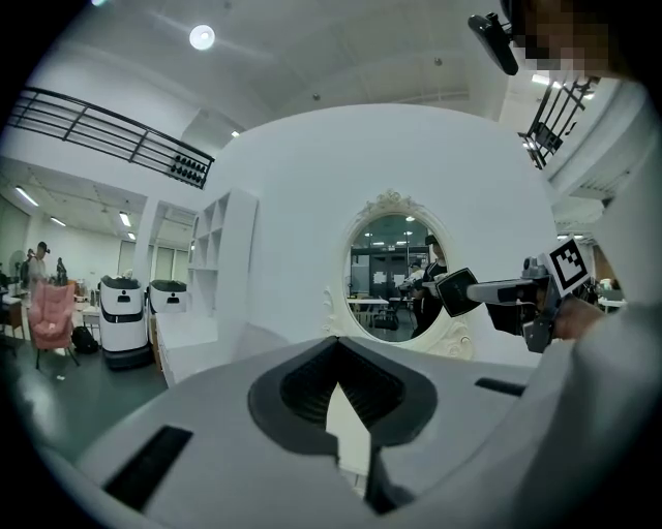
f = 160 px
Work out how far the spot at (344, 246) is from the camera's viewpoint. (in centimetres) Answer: 70.6 centimetres
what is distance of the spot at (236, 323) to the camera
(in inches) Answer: 39.5 inches
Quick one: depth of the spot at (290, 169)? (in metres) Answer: 1.092 metres
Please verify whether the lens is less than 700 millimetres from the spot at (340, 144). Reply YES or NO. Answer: NO
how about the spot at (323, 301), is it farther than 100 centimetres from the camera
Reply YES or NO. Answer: NO
